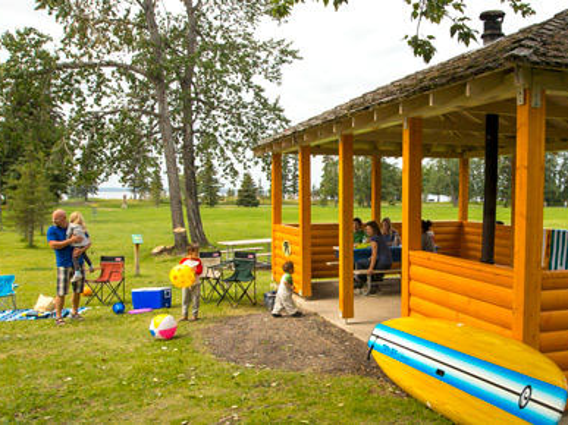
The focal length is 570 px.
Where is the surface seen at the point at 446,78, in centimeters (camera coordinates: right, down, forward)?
(139, -114, 467)

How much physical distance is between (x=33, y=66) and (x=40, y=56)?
39 centimetres

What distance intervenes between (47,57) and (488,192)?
14.4m

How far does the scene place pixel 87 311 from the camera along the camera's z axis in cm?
962

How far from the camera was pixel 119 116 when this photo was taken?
1840cm

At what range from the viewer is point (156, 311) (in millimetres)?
9579

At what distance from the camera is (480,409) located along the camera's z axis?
155 inches

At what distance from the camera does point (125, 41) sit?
17.6 m

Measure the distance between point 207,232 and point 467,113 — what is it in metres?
25.0

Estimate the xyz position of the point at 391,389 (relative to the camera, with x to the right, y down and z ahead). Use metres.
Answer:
(1.03, 1.68, 5.30)

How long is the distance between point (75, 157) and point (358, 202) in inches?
2434

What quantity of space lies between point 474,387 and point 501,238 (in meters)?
6.79

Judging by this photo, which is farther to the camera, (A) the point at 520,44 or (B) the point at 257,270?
(B) the point at 257,270

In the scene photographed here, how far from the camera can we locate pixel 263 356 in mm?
6603

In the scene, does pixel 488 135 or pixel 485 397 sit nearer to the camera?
pixel 485 397

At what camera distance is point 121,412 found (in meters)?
5.05

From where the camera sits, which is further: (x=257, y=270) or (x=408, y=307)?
(x=257, y=270)

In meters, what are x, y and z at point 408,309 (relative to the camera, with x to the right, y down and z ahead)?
(1.41, 1.09, 6.24)

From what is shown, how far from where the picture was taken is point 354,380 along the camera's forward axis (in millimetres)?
5605

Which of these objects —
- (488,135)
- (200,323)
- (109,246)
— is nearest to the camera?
(488,135)

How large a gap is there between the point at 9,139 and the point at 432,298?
15038 millimetres

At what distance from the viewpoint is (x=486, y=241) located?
5.90m

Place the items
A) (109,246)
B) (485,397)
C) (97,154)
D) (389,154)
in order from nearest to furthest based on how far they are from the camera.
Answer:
(485,397) → (389,154) → (97,154) → (109,246)
